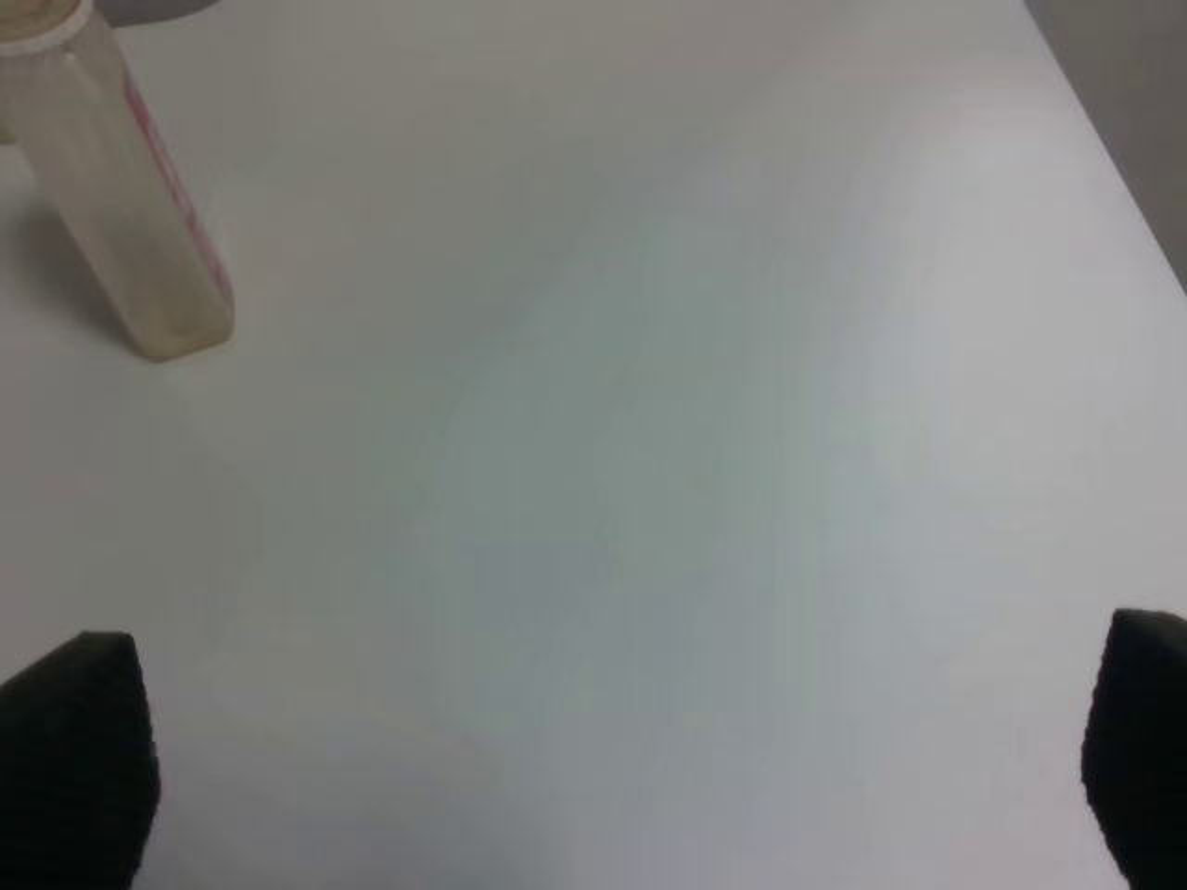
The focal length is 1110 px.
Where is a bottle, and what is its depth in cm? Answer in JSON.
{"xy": [140, 223], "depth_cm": 38.3}
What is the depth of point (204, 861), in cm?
32.2
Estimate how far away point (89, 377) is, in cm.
43.6
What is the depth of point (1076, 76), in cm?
58.3
